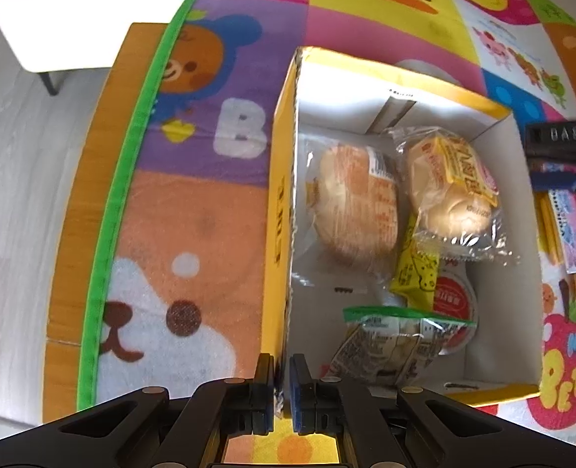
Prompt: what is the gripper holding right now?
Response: nothing, it looks empty

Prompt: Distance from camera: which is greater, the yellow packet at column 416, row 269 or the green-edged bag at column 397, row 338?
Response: The yellow packet.

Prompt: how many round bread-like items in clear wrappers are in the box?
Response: two

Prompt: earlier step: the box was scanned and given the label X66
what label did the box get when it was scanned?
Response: X66

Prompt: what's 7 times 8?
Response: 56

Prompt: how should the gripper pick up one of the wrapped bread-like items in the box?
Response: grip it gently around the sides so it doesn't get squashed.

